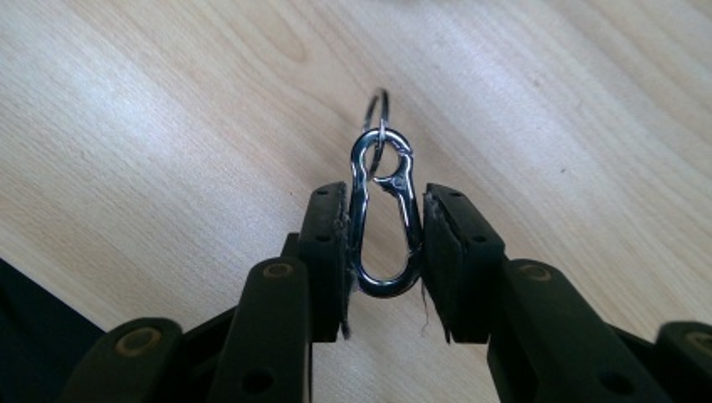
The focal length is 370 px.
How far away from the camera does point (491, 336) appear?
0.079 metres

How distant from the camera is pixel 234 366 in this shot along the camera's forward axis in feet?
0.169

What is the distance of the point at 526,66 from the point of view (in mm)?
142

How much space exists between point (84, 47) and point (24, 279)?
0.309ft

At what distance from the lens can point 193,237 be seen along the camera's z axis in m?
0.145

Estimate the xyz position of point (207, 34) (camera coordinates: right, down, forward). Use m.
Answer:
(-0.054, -0.061, 0.133)

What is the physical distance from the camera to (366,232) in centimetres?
14.8

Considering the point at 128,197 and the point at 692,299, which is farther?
the point at 692,299

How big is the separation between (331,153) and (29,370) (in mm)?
155

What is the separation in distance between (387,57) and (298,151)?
49 mm

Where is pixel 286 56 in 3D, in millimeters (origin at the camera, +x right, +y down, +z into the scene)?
(-26, -54, 136)

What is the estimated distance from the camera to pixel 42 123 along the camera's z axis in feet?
0.443

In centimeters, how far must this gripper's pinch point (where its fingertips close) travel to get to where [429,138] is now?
4.9

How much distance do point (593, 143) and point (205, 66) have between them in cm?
15.6

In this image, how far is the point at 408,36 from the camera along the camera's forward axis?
0.137 m

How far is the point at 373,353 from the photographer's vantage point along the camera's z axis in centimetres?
15.7

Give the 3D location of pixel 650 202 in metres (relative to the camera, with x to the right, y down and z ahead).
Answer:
(0.126, 0.001, 0.155)

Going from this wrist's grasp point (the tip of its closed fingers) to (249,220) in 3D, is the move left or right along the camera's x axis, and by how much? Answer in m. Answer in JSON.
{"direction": "left", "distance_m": 0.051}

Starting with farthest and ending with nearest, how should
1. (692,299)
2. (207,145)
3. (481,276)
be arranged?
(692,299) → (207,145) → (481,276)

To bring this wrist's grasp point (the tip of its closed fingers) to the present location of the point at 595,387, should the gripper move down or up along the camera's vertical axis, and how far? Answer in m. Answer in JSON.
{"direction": "down", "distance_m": 0.018}

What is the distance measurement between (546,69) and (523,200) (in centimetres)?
5.2

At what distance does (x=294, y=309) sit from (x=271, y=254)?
0.089 m

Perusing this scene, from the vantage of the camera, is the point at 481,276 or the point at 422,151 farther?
the point at 422,151

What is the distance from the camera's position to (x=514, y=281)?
7.1cm

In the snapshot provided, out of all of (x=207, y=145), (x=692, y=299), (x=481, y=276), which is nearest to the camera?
(x=481, y=276)

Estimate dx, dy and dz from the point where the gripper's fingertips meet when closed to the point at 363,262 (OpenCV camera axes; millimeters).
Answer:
(-5, 19, 39)

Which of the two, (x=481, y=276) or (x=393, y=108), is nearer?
(x=481, y=276)
